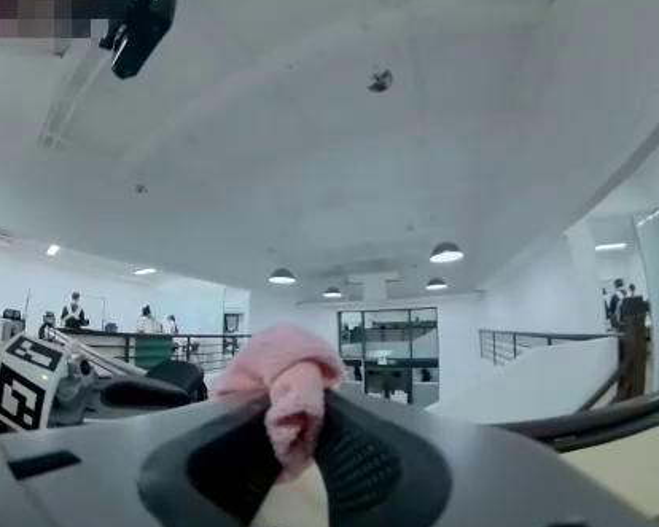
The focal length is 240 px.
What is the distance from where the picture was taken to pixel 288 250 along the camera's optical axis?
530.8 centimetres

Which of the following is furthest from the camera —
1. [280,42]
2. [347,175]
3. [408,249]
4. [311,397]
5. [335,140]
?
[408,249]

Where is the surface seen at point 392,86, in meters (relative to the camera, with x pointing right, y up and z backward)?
(0.689, 1.843, -2.168)

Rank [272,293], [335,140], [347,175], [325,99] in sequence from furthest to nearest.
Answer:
1. [272,293]
2. [347,175]
3. [335,140]
4. [325,99]

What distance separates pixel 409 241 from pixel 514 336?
9.309 feet

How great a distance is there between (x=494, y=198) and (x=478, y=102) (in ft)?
6.206

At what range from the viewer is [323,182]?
346.0 centimetres

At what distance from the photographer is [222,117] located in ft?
7.805

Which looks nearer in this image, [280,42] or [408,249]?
[280,42]

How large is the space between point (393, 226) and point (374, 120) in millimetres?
2259

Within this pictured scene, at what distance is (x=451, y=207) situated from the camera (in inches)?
154.71

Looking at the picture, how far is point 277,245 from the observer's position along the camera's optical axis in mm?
5104

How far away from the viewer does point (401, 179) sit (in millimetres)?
3393

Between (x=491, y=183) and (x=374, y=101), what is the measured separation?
236.4cm

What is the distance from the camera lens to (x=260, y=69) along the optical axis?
76.02 inches

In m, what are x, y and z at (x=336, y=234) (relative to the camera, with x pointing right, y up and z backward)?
(0.147, 0.569, -4.747)

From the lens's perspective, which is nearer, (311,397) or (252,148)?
(311,397)

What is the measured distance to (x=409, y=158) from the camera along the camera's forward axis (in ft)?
10.024

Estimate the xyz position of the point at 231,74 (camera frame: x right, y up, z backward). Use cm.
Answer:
(-95.2, 193.5, -193.7)

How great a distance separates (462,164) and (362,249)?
2.689 metres

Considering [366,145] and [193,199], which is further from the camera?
[193,199]

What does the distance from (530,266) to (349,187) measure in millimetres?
3376

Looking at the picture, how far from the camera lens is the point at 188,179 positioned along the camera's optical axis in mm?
3196
